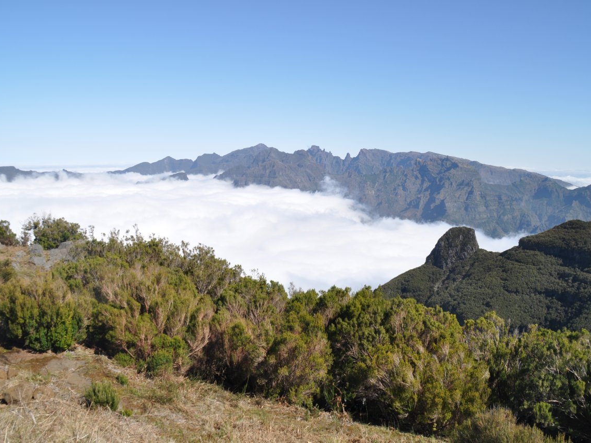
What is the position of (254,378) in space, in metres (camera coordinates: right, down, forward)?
(-1.08, 4.19, 9.75)

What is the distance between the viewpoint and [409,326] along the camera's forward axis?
11.4 metres

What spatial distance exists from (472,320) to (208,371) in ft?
32.4

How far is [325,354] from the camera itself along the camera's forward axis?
32.8ft

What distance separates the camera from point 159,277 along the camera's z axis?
46.6 ft

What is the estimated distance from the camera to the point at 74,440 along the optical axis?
199 inches

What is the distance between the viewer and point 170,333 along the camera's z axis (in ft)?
34.3

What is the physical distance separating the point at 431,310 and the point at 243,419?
9.15 m

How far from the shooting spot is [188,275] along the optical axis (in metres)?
19.3

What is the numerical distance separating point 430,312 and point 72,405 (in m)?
11.7

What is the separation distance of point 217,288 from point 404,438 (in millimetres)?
12501

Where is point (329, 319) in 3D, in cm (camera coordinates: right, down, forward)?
(123, 357, 1320)

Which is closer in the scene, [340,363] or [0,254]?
[340,363]

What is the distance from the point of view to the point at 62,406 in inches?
252

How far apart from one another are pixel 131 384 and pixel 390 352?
627 cm

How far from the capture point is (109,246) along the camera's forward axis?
76.9ft

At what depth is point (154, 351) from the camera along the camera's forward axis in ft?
31.2

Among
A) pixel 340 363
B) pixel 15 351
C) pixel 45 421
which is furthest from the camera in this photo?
pixel 340 363

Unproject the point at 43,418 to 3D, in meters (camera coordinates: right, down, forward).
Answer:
(-3.93, 3.08, 5.80)

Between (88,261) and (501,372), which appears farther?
(88,261)

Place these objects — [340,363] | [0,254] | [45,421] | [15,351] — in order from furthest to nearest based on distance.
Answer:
[0,254], [340,363], [15,351], [45,421]

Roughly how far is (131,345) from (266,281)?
8.45 m

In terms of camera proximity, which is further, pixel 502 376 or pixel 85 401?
pixel 502 376
